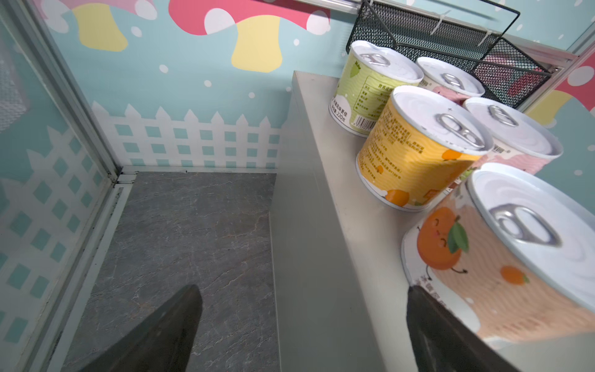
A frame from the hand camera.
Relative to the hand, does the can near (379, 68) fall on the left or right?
right
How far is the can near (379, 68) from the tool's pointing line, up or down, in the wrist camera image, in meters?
0.087 up
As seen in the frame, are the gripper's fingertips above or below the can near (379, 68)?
below
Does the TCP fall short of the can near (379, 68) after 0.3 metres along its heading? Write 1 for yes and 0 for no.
0
